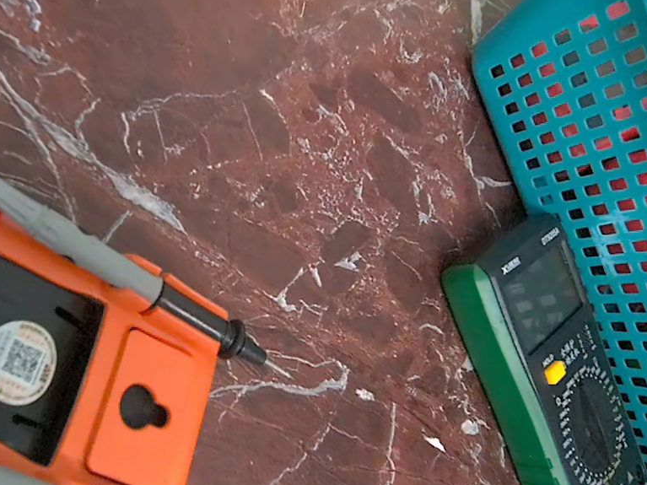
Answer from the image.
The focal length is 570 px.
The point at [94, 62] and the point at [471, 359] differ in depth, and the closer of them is the point at [94, 62].
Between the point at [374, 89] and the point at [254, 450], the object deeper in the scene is the point at [374, 89].
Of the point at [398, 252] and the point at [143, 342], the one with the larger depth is the point at [398, 252].
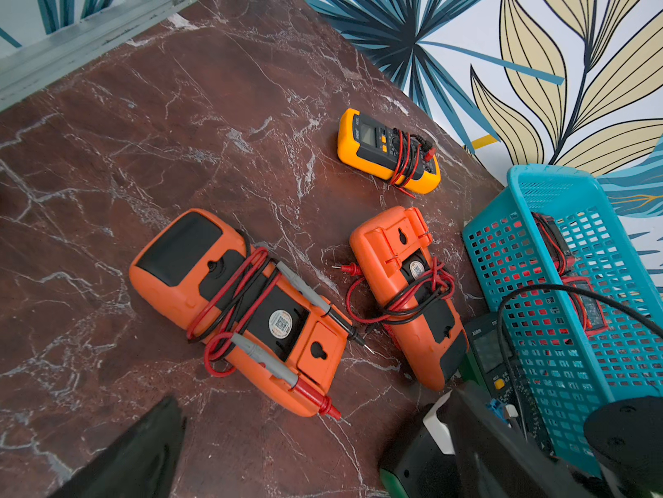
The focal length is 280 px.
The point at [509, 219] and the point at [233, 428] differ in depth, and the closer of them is the point at [233, 428].
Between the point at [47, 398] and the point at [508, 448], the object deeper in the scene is the point at [47, 398].
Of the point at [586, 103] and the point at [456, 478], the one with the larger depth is the point at [586, 103].
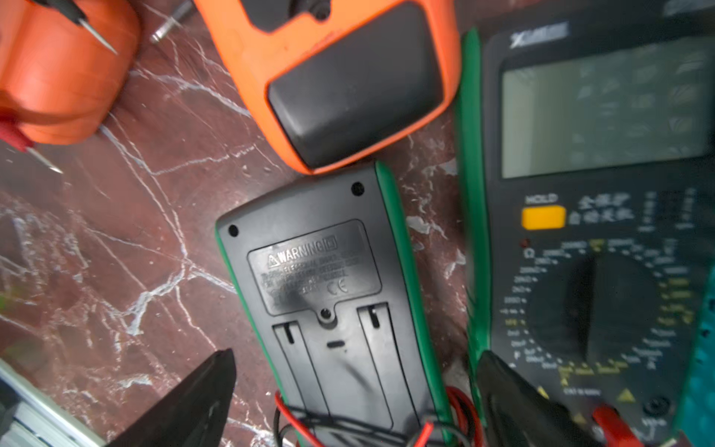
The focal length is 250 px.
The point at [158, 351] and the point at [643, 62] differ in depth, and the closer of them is the point at [643, 62].
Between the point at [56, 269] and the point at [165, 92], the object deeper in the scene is the point at [56, 269].
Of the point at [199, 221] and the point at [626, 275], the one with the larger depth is the point at [199, 221].
